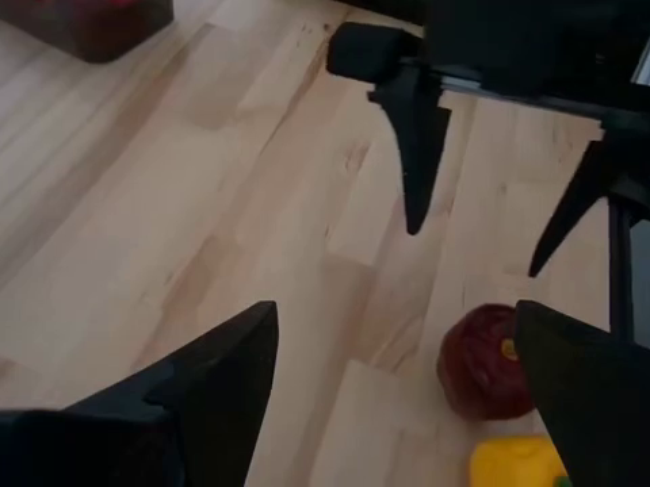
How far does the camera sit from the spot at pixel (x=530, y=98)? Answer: Approx. 19.7 cm.
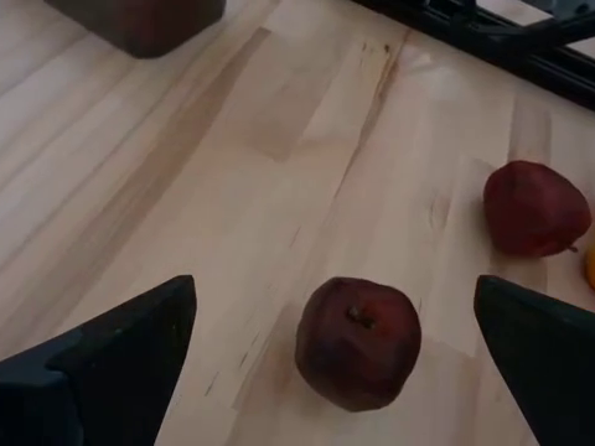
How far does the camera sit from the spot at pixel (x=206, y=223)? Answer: Approx. 28.0 cm.
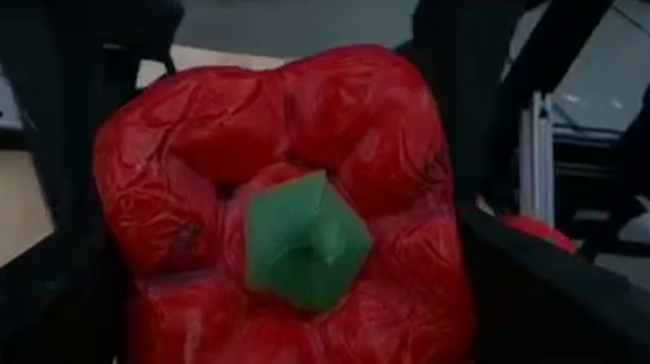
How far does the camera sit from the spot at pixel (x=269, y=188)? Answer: Approx. 9.7 cm.
